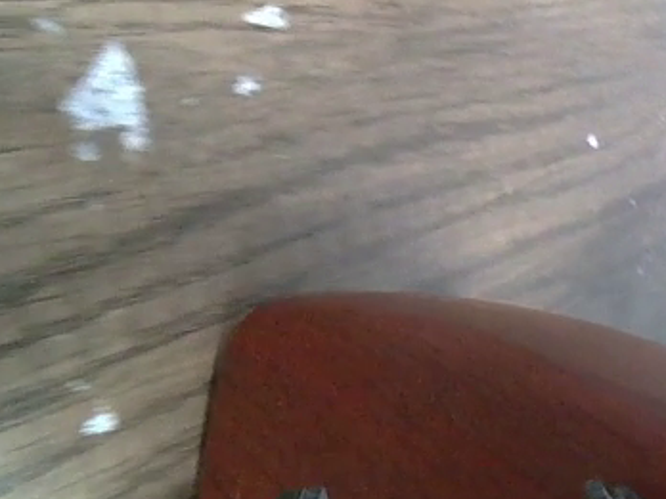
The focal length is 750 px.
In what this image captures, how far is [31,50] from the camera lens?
136 millimetres

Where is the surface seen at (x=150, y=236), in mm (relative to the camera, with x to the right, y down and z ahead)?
(-34, -2, 148)

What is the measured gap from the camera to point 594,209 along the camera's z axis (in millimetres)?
258

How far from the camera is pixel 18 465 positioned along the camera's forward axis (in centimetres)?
13.1

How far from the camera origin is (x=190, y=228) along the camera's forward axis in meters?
0.154

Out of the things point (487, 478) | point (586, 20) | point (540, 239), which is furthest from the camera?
point (586, 20)

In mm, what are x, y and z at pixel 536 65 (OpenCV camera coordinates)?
(66, -60, 238)

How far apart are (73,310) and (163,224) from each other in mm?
23

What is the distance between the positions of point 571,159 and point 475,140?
0.053 metres

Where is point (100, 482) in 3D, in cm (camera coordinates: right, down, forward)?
(-4.0, 4.1, 13.9)

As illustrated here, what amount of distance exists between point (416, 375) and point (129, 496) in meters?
0.056

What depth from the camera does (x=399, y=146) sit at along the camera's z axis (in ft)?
0.635

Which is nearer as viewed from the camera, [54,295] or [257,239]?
[54,295]

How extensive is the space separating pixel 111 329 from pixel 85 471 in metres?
0.025

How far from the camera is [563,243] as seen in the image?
0.797 feet

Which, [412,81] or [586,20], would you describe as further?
[586,20]

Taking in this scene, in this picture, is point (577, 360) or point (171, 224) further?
point (171, 224)

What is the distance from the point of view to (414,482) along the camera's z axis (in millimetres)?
135

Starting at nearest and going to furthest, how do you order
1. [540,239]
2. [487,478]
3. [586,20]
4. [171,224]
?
[487,478]
[171,224]
[540,239]
[586,20]

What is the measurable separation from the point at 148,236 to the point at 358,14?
79 millimetres

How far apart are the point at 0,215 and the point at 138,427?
0.044 meters

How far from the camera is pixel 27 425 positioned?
132 mm

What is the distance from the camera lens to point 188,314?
0.152 metres
